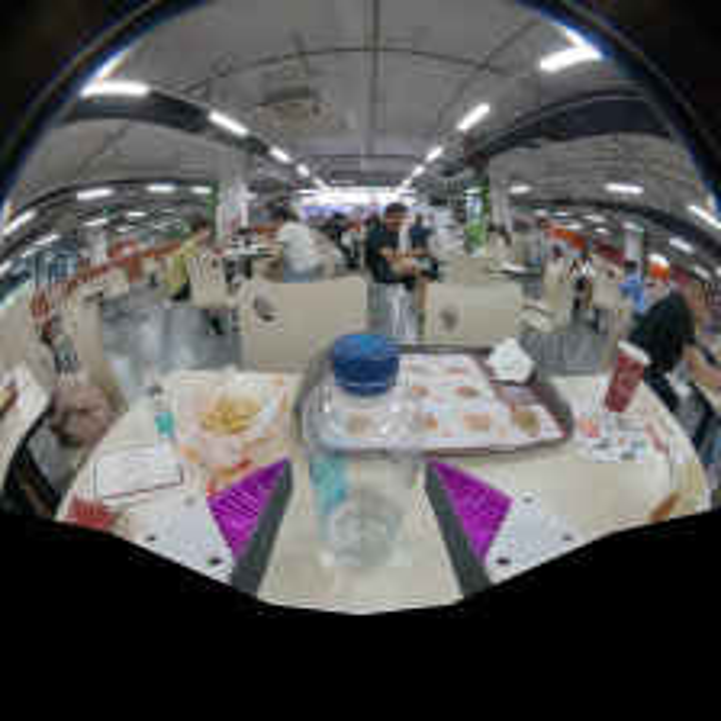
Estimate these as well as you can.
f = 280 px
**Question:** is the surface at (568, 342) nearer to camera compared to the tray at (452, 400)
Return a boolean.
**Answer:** False

